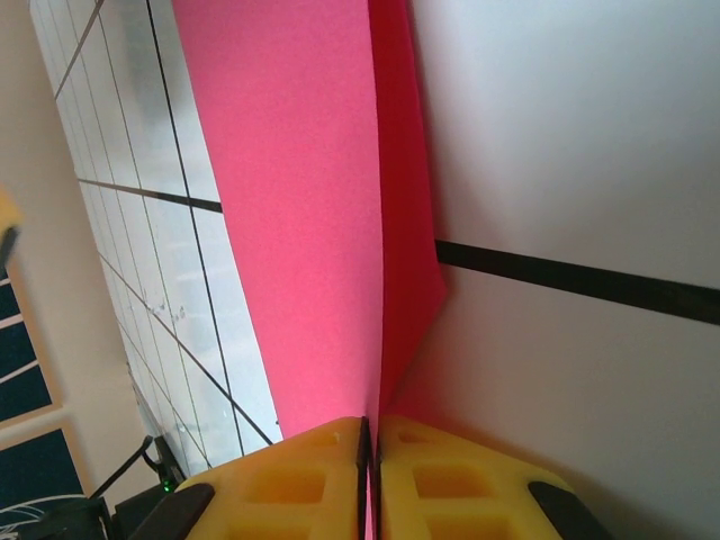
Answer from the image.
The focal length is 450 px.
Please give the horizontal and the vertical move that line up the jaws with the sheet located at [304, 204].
Left: 0.6 inches / up: 1.6 inches.

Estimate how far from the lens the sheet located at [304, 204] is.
4.1 inches.

